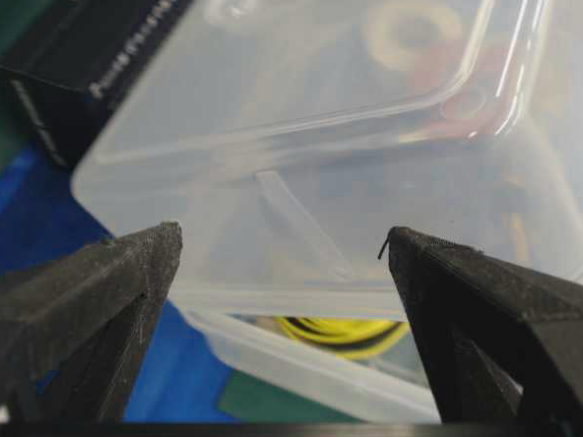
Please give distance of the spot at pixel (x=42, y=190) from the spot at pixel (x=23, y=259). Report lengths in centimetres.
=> 4.2 centimetres
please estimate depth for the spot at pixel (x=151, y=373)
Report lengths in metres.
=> 0.345 metres
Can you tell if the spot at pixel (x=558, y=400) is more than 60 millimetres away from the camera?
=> Yes
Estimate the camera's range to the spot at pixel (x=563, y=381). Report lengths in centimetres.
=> 8.8 centimetres
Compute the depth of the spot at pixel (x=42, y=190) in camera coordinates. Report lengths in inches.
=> 13.8 inches
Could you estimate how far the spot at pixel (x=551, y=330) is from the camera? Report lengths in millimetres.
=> 91 millimetres
